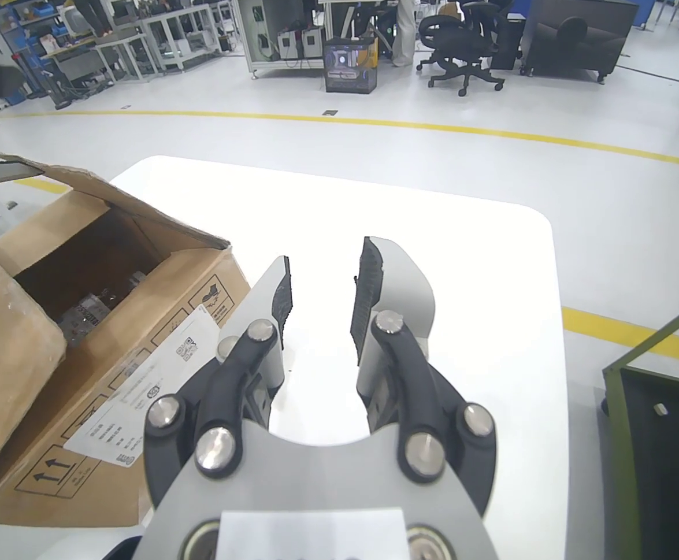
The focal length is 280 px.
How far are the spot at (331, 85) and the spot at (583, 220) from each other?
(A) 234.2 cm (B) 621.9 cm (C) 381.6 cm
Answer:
A
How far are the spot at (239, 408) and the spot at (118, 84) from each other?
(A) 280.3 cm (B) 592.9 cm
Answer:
B
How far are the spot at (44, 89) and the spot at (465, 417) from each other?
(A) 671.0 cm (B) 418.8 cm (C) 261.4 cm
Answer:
A
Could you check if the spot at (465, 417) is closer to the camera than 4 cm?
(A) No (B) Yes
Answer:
A
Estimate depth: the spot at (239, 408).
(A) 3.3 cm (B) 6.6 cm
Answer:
B
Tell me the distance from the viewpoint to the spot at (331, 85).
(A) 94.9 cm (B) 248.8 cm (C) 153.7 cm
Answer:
B
